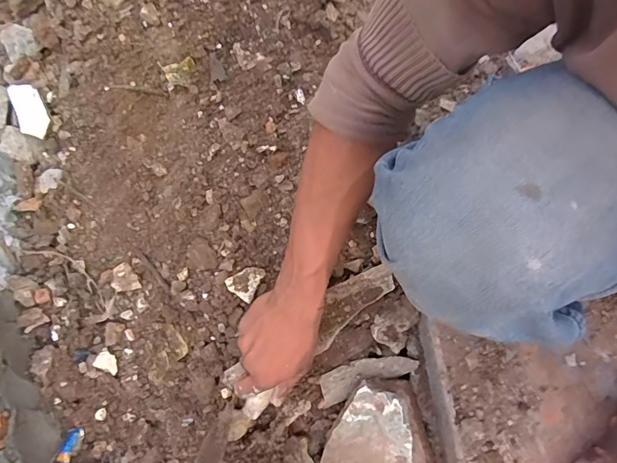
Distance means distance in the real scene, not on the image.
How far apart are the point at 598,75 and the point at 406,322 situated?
1.404 ft

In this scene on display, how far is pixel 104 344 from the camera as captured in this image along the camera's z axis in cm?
64.6

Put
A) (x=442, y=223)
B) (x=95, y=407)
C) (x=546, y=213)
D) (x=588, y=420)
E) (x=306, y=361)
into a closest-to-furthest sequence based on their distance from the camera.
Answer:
(x=546, y=213)
(x=442, y=223)
(x=306, y=361)
(x=588, y=420)
(x=95, y=407)

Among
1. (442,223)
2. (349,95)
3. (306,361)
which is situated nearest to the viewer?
(442,223)

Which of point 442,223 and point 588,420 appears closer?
point 442,223

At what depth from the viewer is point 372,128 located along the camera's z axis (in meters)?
0.396

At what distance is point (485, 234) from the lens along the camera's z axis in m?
0.202

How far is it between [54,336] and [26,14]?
50.8cm

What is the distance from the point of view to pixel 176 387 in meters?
0.640

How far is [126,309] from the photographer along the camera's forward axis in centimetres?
67.6

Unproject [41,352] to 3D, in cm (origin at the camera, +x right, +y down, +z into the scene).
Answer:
(-37.4, 16.9, 60.8)

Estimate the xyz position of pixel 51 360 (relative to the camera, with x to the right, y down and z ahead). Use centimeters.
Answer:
(-35.4, 17.7, 59.8)

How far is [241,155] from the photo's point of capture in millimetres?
657

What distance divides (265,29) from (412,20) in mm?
425

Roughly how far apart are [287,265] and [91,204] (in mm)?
397

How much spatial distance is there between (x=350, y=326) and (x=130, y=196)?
38.9 cm

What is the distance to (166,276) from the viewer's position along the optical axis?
64.9cm

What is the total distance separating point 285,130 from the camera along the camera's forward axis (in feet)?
2.207

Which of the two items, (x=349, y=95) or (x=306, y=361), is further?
(x=306, y=361)

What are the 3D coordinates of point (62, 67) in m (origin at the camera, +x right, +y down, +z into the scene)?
(-0.388, -0.259, 0.685)

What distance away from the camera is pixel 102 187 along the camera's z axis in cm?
69.4

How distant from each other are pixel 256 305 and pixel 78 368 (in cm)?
31.8
